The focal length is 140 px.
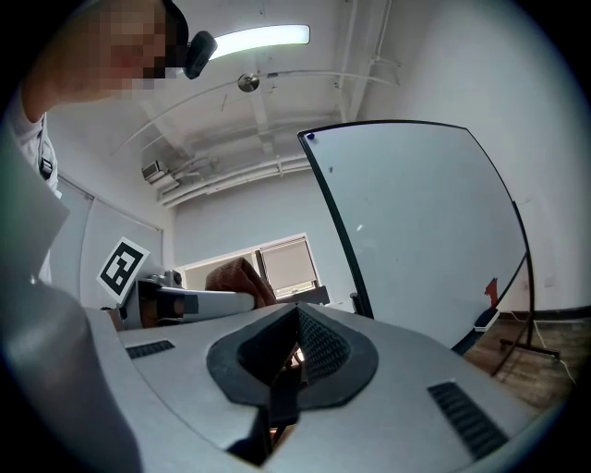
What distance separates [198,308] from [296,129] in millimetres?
2810

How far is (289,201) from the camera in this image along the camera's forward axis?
214.5 centimetres

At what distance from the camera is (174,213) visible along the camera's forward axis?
6.614 ft

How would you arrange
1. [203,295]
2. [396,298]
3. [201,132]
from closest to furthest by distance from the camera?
1. [203,295]
2. [396,298]
3. [201,132]

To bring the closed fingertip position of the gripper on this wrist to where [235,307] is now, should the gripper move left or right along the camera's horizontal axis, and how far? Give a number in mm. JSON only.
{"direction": "left", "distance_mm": 60}

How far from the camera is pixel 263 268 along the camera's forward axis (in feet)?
6.597

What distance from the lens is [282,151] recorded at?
2.399m

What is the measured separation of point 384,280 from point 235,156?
9.198 feet

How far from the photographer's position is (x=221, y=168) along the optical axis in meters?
1.947

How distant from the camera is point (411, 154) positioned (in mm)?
388

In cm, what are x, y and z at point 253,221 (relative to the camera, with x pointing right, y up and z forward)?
(-66.7, 22.3, 207.8)

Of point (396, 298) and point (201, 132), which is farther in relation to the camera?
point (201, 132)

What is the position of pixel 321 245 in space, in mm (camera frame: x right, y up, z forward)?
(362, -139, 2002)

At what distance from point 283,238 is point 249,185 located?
108.8cm

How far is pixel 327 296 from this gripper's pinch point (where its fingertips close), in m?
1.760

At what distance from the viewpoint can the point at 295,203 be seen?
84.24 inches

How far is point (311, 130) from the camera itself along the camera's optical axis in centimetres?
45.1

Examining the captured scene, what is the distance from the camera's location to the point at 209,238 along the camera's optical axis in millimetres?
2006

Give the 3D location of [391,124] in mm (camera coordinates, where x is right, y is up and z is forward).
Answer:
(410, 482, 434)

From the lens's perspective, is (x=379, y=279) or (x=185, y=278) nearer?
(x=379, y=279)

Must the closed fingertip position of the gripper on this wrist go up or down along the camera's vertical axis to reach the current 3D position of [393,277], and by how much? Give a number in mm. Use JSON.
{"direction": "down", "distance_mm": 54}

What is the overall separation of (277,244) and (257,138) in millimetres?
1857

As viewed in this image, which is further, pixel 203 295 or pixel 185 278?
pixel 185 278

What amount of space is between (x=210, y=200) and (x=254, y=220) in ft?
3.071

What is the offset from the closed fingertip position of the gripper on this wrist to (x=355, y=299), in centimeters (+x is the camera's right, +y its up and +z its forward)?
(14.9, -10.4, 20.2)

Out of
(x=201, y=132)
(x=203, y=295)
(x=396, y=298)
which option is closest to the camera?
(x=203, y=295)

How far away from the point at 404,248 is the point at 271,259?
6.166ft
